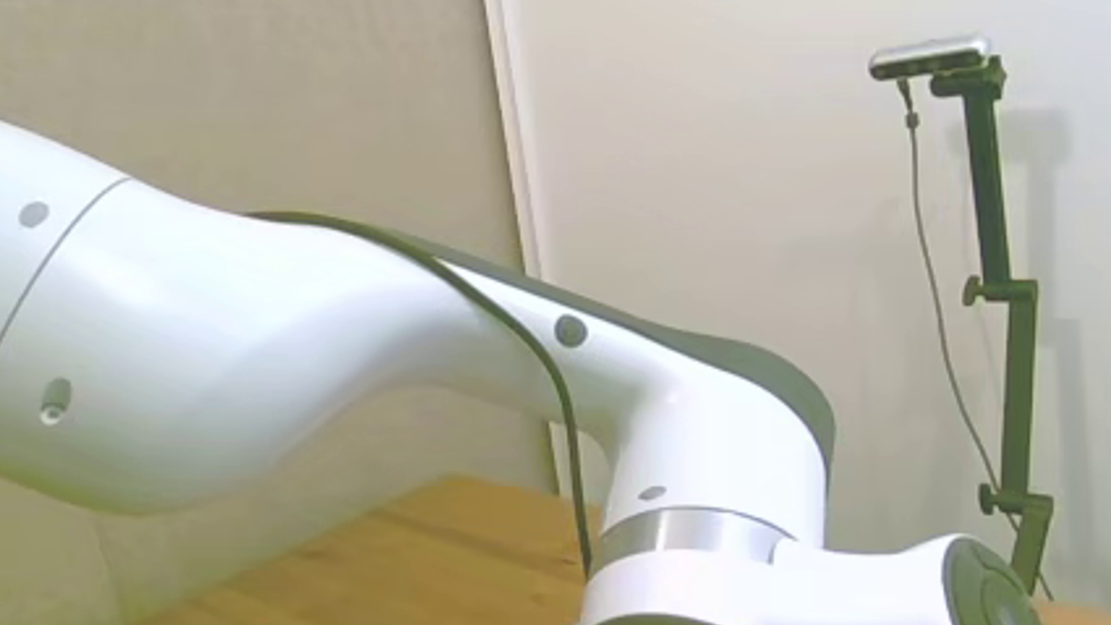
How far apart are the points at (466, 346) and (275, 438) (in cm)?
9.8
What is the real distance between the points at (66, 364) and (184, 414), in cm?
3.5
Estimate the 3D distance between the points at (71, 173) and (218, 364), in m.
0.08
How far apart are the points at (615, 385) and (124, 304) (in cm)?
20.3
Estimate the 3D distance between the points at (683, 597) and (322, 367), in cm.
15.0
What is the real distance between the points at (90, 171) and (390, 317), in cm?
10.9
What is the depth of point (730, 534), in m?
0.39
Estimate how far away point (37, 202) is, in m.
0.31
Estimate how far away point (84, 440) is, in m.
0.31
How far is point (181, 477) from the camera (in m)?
0.33
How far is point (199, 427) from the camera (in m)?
0.32
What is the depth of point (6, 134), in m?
0.33
